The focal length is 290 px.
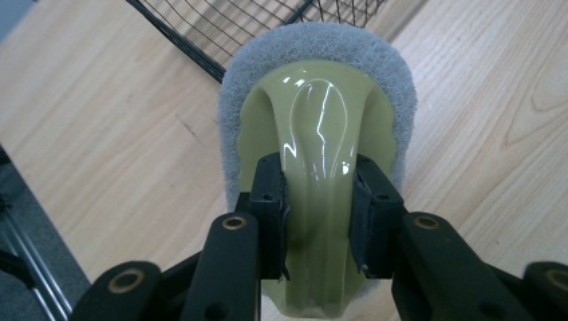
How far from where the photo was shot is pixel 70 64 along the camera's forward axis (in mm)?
304

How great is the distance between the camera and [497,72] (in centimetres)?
19.4

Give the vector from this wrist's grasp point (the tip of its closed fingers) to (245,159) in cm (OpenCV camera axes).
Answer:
(-2.5, -0.8, 0.4)

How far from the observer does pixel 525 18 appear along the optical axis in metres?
0.197

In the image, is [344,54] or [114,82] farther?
[114,82]

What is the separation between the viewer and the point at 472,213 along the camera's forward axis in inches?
7.06

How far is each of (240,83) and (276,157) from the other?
0.035 m

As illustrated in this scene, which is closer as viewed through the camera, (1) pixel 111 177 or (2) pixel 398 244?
(2) pixel 398 244

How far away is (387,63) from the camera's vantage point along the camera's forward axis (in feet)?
0.345

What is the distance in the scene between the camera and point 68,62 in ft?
1.003

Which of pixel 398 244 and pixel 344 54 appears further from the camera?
pixel 344 54

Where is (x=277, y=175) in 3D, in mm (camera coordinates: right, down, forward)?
(-2, 5, 87)

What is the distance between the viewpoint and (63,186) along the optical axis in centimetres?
27.0

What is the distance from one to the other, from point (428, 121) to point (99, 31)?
1.081 ft

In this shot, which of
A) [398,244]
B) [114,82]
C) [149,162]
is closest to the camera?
[398,244]

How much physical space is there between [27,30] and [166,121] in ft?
0.791

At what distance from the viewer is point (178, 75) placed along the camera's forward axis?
10.33 inches

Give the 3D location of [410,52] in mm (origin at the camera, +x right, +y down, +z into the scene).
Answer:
(93, -79, 212)

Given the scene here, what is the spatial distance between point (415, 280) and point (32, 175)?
1.159 feet

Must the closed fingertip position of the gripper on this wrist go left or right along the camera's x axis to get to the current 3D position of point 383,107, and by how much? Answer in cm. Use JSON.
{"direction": "right", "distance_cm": 2.6}

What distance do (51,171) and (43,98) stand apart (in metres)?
0.086

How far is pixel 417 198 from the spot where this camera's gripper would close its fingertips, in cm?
11.0

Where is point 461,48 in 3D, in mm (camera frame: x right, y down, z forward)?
(125, -79, 203)

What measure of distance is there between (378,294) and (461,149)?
109 millimetres

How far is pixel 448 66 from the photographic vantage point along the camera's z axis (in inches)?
8.00

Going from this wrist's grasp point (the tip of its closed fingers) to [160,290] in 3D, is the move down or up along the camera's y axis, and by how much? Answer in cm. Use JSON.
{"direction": "down", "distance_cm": 1.9}

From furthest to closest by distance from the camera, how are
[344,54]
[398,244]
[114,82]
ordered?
[114,82] > [344,54] > [398,244]
